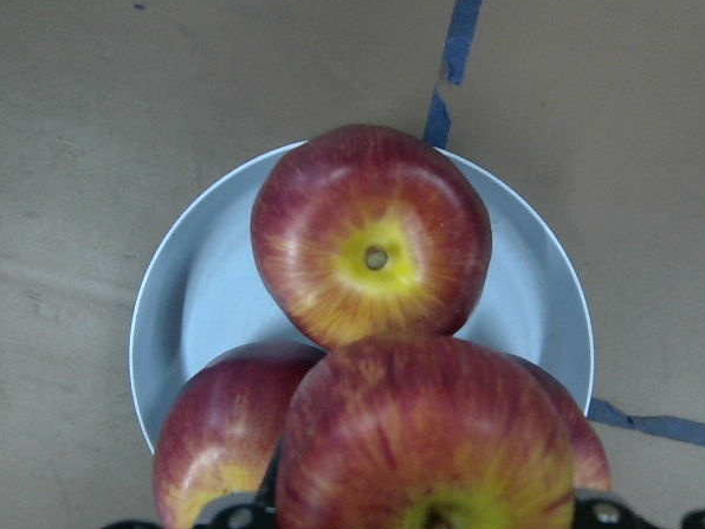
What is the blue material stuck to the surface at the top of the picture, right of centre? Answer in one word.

Tape

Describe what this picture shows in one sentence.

A gripper holds a red and yellow apple above a pale blue round dish with more apples in it, on a brownish surface with strips of blue tape.

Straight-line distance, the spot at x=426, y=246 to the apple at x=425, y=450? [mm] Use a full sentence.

The Euclidean distance from the spot at x=426, y=246 to the apple at x=425, y=450 measures 68 millimetres.

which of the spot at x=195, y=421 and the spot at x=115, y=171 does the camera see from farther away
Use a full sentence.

Between the spot at x=195, y=421 and the spot at x=115, y=171, the more distant from the lens is the spot at x=115, y=171.

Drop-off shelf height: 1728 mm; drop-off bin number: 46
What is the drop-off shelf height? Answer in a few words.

1728 mm

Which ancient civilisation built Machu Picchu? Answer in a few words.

The Inca

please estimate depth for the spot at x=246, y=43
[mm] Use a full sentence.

The distance between the lens and the spot at x=246, y=43 is 220 millimetres.

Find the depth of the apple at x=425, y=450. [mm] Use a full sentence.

The camera is separated from the apple at x=425, y=450 by 105 millimetres.

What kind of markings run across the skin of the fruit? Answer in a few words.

Yellow streaks on red

